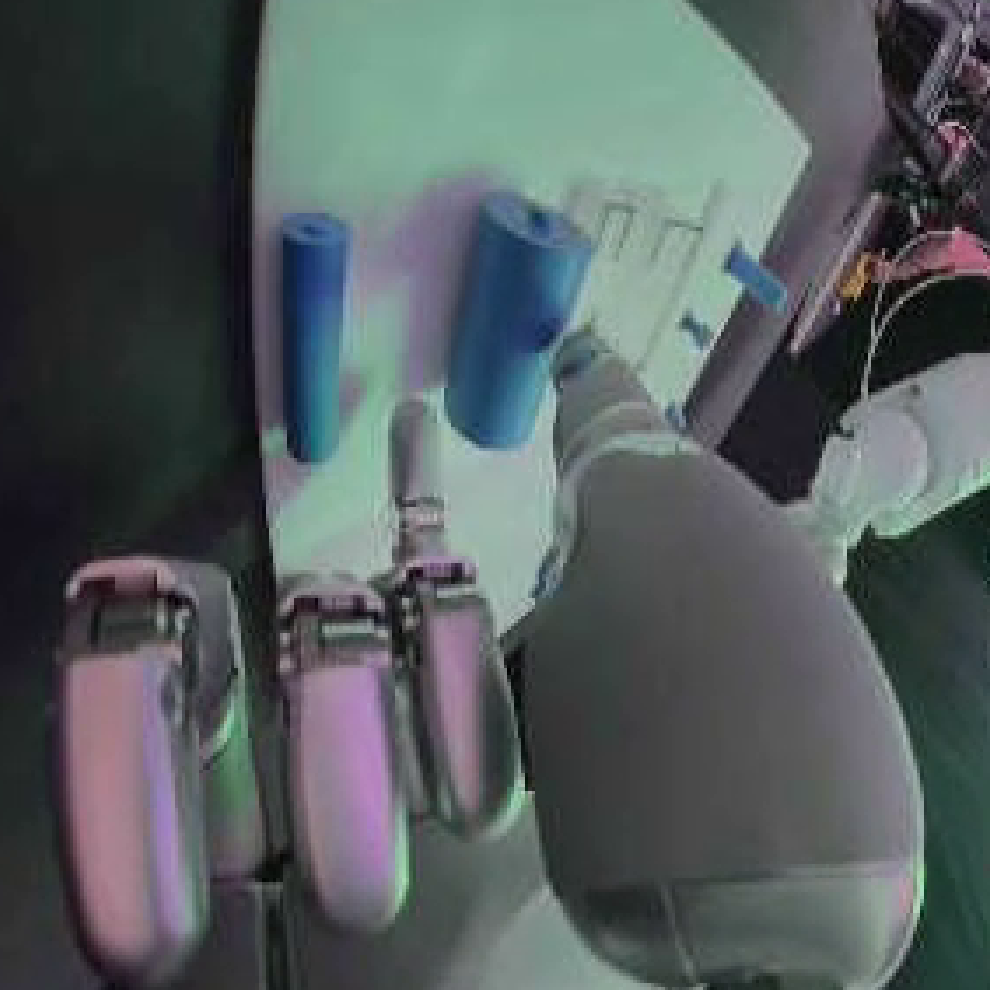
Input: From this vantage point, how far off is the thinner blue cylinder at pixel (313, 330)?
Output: Somewhere near 99 mm.
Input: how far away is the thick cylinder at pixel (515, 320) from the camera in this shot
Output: I'd estimate 125 mm.
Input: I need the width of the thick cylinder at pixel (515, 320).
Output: I'd put it at 31 mm.
